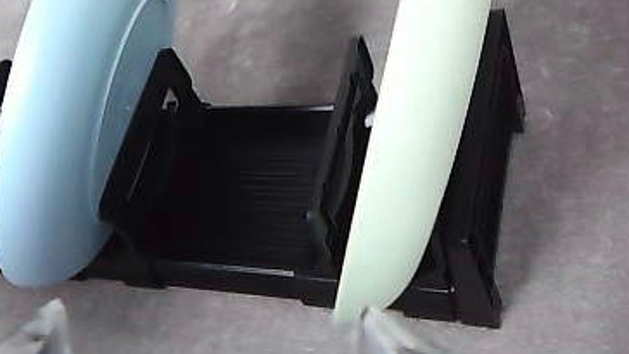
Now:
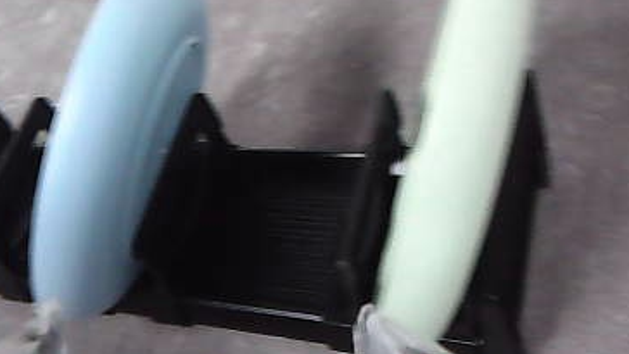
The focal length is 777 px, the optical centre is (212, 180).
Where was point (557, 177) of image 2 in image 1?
[531, 121]
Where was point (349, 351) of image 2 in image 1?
[324, 308]
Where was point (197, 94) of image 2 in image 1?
[164, 50]
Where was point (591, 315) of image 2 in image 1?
[568, 260]
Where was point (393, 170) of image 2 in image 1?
[366, 121]
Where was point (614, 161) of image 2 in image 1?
[590, 104]
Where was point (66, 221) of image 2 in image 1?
[23, 181]
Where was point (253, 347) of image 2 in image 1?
[227, 307]
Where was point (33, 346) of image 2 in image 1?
on the gripper
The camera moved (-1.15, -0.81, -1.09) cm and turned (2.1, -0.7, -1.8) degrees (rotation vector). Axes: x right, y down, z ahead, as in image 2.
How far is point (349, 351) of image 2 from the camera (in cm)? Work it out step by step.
In image 1: (324, 308)
Lens distortion: small
Corrected for the turn = (324, 308) rotated by (-2.1, 0.7, 1.8) degrees = (330, 341)
Parallax in x = 330 - 349 = -19 px
Pixels from centre = 330 - 212 = 118 px
Depth = (focal length * move right - pixels from centre * move ahead) / parallax = (777 * (-1.15) - 118 * (-1.09)) / (-19) = (-893.55 - (-128.62)) / (-19) = -764.93 / (-19) = 40.3 cm
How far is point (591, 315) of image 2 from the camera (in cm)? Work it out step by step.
In image 1: (568, 260)
Lens distortion: small
Corrected for the turn = (568, 260) rotated by (-2.1, 0.7, 1.8) degrees = (578, 301)
Parallax in y = 301 - 315 = -14 px
Pixels from centre = 301 - 180 = 121 px
Depth = (focal length * move down - pixels from centre * move ahead) / parallax = (777 * (-0.81) - 121 * (-1.09)) / (-14) = (-629.37 - (-131.89)) / (-14) = -497.48 / (-14) = 35.5 cm
